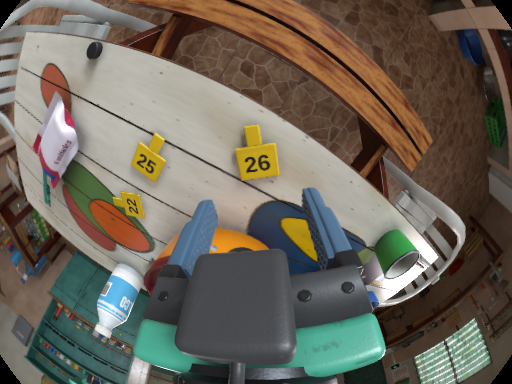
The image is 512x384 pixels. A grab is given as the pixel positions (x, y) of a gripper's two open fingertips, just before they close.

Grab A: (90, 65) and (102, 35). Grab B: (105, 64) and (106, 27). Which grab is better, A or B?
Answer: A

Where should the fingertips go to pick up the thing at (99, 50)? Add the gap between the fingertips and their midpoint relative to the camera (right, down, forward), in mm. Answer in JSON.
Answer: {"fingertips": [[92, 67], [102, 33]], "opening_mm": 46, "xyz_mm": [-200, -178, 114]}

